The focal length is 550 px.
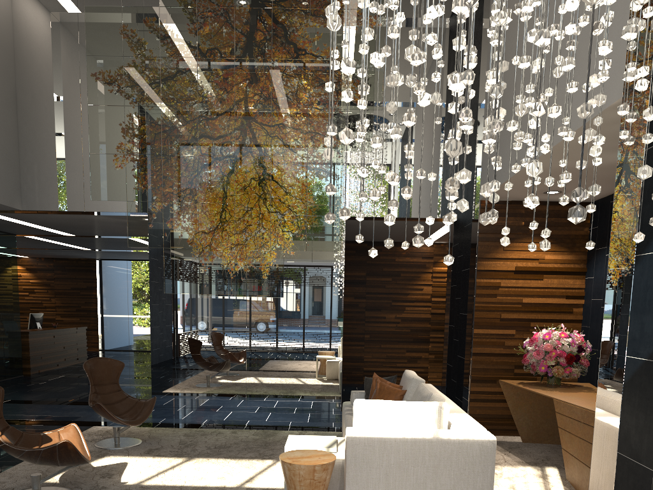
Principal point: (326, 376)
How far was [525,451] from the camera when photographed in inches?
238

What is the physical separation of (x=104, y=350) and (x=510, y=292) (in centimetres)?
1407

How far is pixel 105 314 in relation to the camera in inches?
674

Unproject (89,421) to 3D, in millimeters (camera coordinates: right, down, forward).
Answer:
(-3064, 572, 7113)

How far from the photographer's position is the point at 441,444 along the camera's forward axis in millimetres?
3758

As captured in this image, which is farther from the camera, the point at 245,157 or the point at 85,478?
the point at 245,157

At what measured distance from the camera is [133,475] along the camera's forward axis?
16.1 ft

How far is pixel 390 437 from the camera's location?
148 inches

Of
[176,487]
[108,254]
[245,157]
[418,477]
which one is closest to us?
[418,477]

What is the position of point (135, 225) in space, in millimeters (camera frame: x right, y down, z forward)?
(-2405, -1908, 6924)

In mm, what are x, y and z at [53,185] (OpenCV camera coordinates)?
(-3852, -2709, 7770)

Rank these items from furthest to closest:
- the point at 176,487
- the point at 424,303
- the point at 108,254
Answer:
the point at 108,254 > the point at 424,303 > the point at 176,487

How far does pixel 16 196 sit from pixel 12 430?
4.84m

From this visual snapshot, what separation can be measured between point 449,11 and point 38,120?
583 centimetres

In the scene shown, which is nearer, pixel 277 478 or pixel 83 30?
pixel 277 478

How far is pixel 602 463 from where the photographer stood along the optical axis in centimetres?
335

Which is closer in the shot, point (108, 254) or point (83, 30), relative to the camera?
point (83, 30)

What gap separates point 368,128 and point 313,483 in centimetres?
578

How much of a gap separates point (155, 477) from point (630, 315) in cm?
389

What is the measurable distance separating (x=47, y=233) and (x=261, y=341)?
18.0 feet

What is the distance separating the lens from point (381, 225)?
856cm

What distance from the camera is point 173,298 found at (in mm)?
7950

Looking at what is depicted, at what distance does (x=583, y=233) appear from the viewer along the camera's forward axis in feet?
21.0
